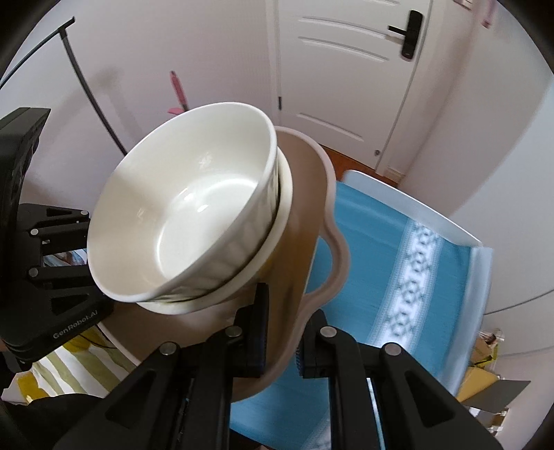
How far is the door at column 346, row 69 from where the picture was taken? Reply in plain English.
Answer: The camera is 80.4 centimeters from the door at column 346, row 69.
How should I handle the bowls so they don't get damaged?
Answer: Grip gently and avoid dropping them.
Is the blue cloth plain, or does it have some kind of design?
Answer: It has a pale, lacy-looking patterned band running along it.
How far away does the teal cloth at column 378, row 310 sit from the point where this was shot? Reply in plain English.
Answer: It's about 23.1 centimeters away.
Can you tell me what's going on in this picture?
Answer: A black gripper is close to nested cream bowls and a brown curved dish, with a blue cloth-covered surface below and a white door in the background.
